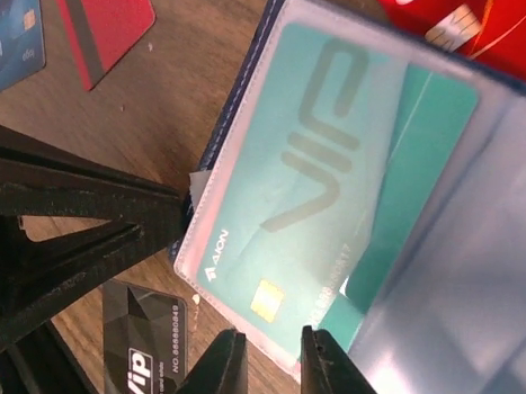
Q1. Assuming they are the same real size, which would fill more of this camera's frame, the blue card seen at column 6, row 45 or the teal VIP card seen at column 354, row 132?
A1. The teal VIP card.

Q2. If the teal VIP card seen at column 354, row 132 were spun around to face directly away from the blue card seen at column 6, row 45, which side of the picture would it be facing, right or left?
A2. Right.

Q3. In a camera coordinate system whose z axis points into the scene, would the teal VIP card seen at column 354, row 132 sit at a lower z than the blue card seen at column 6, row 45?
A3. Yes.

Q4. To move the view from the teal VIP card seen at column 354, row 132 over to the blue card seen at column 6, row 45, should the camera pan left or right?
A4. Left.

